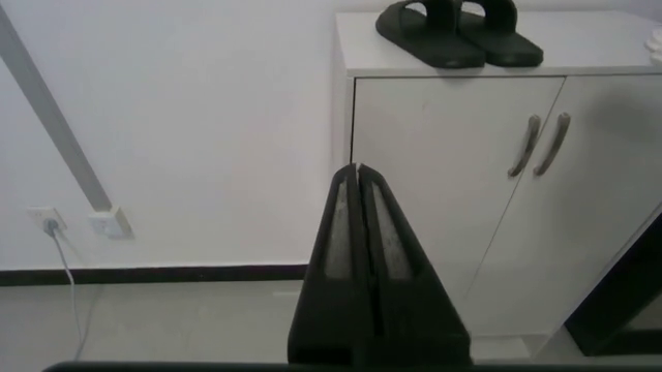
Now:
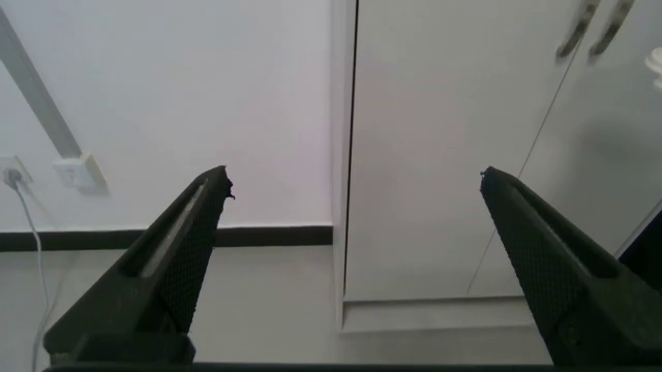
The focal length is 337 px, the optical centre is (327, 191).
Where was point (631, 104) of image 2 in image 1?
[569, 204]
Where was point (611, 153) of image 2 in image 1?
[557, 235]
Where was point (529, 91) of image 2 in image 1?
[488, 198]
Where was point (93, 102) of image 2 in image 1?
[124, 168]
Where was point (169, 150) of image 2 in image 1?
[189, 204]
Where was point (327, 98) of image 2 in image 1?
[327, 164]
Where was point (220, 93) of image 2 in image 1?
[235, 160]
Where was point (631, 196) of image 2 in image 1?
[576, 263]
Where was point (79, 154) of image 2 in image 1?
[109, 207]
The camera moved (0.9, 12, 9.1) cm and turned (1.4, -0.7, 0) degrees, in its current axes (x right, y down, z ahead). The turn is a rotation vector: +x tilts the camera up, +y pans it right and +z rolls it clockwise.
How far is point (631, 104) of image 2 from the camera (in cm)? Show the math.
Same point in image 1: (569, 204)
Lens distortion: too large to triangulate
Depth ≈ 34.6 cm
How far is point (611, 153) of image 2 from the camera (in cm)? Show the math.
Same point in image 1: (557, 235)
Lens distortion: too large to triangulate
Depth ≈ 38.2 cm
